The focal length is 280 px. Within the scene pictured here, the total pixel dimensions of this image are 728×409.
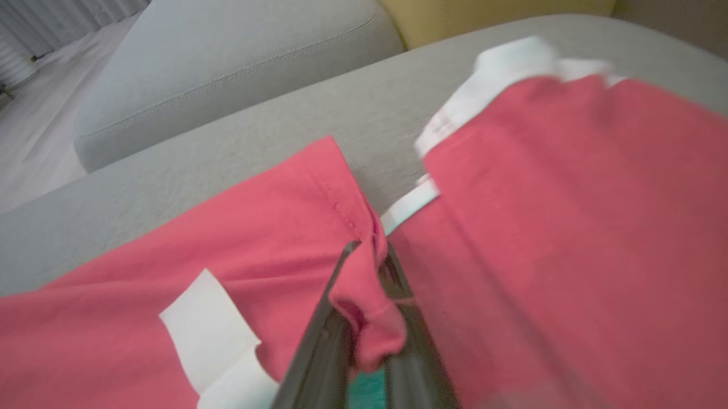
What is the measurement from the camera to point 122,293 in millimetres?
119

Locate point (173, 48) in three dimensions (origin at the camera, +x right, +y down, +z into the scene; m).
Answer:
(-0.301, -0.281, 0.427)

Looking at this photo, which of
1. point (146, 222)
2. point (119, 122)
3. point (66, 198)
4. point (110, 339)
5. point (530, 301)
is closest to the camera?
point (530, 301)

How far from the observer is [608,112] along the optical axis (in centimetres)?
10.0

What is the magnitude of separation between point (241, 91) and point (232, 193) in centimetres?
32.5

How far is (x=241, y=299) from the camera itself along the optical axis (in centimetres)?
11.1

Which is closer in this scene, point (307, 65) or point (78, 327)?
point (78, 327)

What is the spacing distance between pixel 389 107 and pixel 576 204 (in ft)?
0.478

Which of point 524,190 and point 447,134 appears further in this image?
point 447,134

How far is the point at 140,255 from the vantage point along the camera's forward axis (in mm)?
132

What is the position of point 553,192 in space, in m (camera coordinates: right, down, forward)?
(0.058, -0.011, 0.085)

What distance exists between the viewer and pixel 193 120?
1.332 feet

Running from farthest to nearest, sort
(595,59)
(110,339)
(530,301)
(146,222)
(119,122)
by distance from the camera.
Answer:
(119,122), (595,59), (146,222), (110,339), (530,301)

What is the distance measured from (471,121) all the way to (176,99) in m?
0.445

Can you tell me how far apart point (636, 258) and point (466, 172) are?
5.3 cm

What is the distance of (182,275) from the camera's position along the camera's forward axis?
0.126 meters

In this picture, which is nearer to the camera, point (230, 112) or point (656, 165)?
point (656, 165)

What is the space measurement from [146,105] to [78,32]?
12.126 ft

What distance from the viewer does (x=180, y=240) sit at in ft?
0.434

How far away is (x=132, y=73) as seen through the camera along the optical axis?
41.8cm

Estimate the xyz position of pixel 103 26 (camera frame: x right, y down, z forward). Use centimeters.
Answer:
(-254.1, -195.2, 255.7)

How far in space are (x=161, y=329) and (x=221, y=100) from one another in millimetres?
386

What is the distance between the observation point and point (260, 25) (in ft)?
1.353
